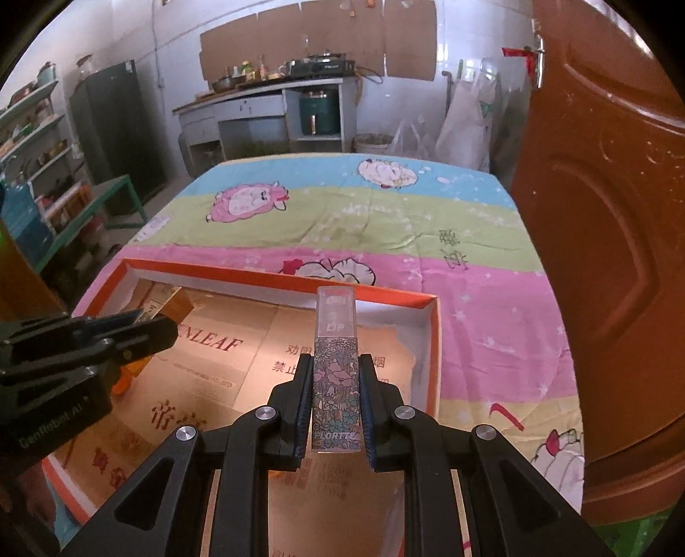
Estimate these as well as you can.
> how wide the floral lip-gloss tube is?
0.019m
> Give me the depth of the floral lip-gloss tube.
0.109m
